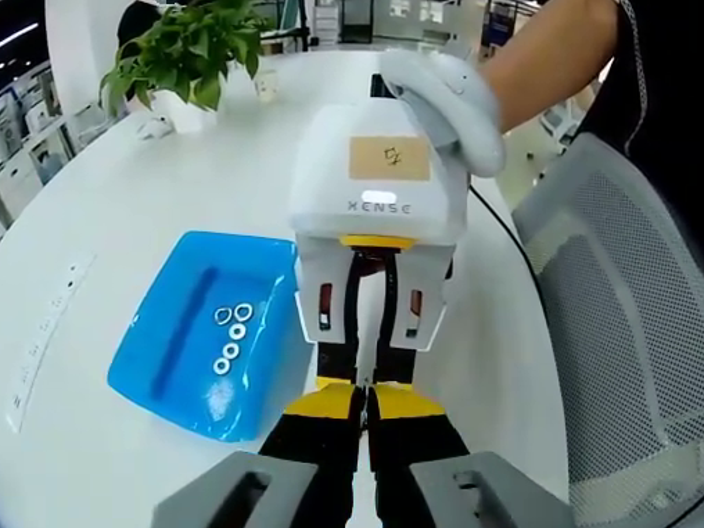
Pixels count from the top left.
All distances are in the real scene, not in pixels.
* **pixel (456, 31) to pixel (338, 20) straight line:** 228.7 centimeters
* **far object pixel (416, 257) vs pixel (338, 20):** pixel (338, 20)
* **range offset pixel (456, 31) behind pixel (336, 140):** 380.3 centimeters
* **depth reading for pixel (189, 433):** 17.9 centimeters
